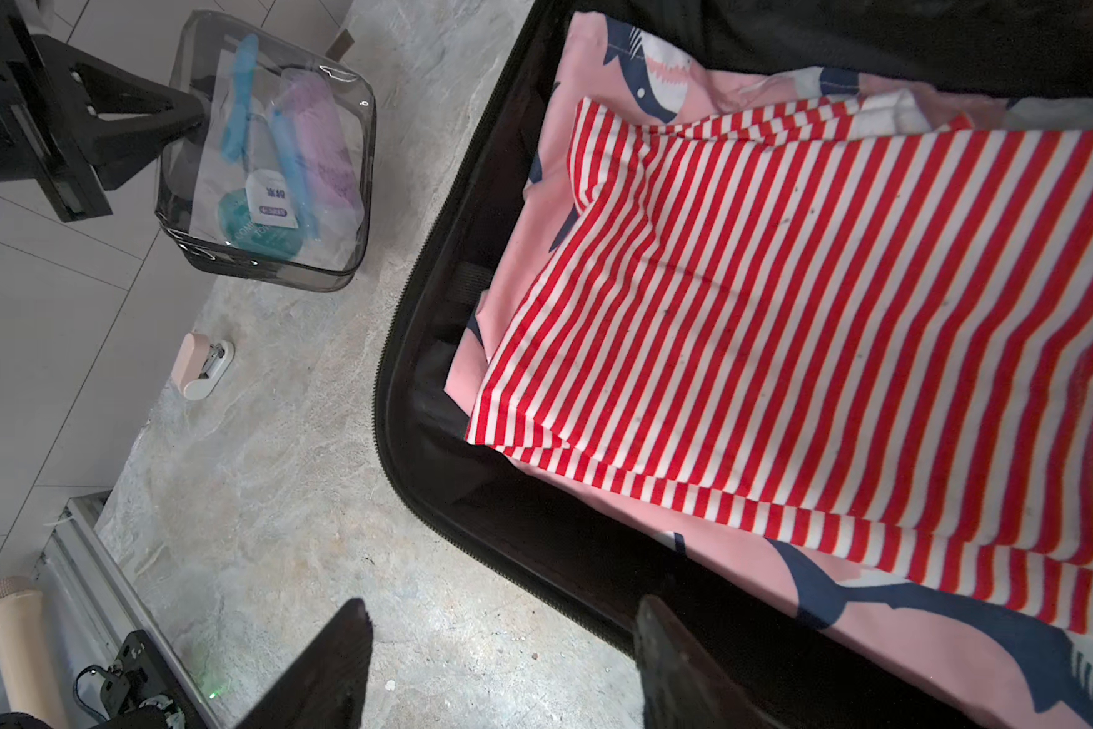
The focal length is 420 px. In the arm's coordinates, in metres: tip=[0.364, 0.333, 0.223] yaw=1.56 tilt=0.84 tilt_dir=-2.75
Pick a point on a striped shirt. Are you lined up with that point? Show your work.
Striped shirt: pixel (791, 304)
Going straight down, the gripper lands at: (615, 550)
Gap right in the image ≈ 0.102 m
Gap up in the image ≈ 0.109 m
Image right, in the arm's axes = (cos(yaw), sin(yaw)) = (cos(1.56), sin(1.56)) = (0.011, 1.000)
Image up, in the arm's axes = (-sin(yaw), cos(yaw)) = (-1.000, 0.011)
Move = gap right × image right + gap up × image up = 0.102 × (0.011, 1.000) + 0.109 × (-1.000, 0.011) = (-0.108, 0.103) m
Target = tip + move = (0.364, 0.333) + (-0.108, 0.103) = (0.256, 0.436) m
Distance to move = √((-0.108)² + 0.103²) = 0.149 m
Lined up (within 0.02 m)? 0.149 ≥ 0.02, so no
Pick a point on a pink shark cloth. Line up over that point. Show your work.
Pink shark cloth: pixel (590, 63)
Going straight down, the gripper lands at: (615, 550)
Gap right in the image ≈ 0.023 m (as if seen from straight overhead; perspective puts the point's pixel left of the landing spot)
Gap up in the image ≈ 0.248 m
Image right, in the arm's axes = (cos(yaw), sin(yaw)) = (cos(1.56), sin(1.56)) = (0.011, 1.000)
Image up, in the arm's axes = (-sin(yaw), cos(yaw)) = (-1.000, 0.011)
Move = gap right × image right + gap up × image up = 0.023 × (0.011, 1.000) + 0.248 × (-1.000, 0.011) = (-0.248, 0.026) m
Target = tip + move = (0.364, 0.333) + (-0.248, 0.026) = (0.116, 0.359) m
Distance to move = √((-0.248)² + 0.026²) = 0.249 m
Lined up before moving (within 0.02 m)? 0.249 ≥ 0.02, so no
